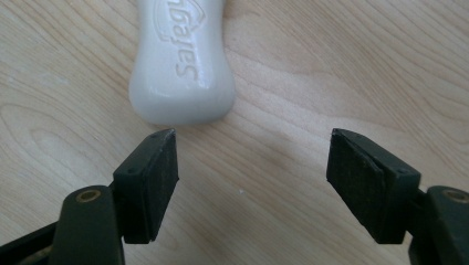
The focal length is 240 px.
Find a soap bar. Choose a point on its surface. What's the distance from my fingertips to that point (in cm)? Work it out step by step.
Where the fingertips would meet: at (253, 146), depth: about 11.2 cm
Soap bar: at (181, 85), depth: about 10.4 cm
Ahead = object depth - fingertip depth = 10.4 - 11.2 = -0.8 cm
Right of the fingertips: about -3.1 cm
Down from the fingertips: about -2.7 cm
Distance = sqrt(ahead^2 + right^2 + down^2) = sqrt((-0.8)^2 + (-3.1)^2 + (-2.7)^2) = 4.2 cm
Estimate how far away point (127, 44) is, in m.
0.133
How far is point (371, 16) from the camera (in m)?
0.136
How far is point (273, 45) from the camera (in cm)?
13.5
